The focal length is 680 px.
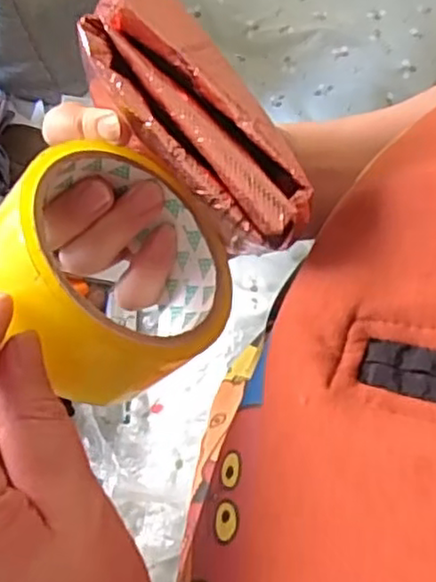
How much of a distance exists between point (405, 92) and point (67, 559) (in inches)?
30.80

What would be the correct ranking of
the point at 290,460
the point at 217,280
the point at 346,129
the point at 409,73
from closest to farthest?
1. the point at 290,460
2. the point at 217,280
3. the point at 346,129
4. the point at 409,73

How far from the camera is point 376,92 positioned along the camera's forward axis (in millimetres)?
845

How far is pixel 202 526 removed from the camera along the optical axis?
0.226 m

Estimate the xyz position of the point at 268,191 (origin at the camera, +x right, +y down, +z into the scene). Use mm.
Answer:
(15, -31, 213)

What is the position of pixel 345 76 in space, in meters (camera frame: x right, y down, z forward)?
(0.159, -0.268, 0.846)

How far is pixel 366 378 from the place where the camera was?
19.8 centimetres

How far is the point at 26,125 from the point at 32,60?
0.264 feet

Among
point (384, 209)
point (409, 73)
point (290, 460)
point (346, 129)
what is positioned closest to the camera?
point (290, 460)

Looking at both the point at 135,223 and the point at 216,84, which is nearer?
the point at 216,84

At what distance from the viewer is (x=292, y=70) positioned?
87.3 centimetres

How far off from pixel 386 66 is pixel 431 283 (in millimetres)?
722

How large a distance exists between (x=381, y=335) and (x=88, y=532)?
3.84 inches

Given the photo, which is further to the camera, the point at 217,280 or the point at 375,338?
the point at 217,280

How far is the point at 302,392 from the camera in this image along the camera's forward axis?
200 mm

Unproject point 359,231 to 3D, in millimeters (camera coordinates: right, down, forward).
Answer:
(46, -20, 227)

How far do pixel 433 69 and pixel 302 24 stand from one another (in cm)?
17.5

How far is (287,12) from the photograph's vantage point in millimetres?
894

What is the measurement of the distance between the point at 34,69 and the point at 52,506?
0.727 meters

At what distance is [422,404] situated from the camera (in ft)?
0.613

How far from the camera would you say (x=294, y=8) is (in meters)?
0.898

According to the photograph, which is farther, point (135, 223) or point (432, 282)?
point (135, 223)

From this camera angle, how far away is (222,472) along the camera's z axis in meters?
0.225
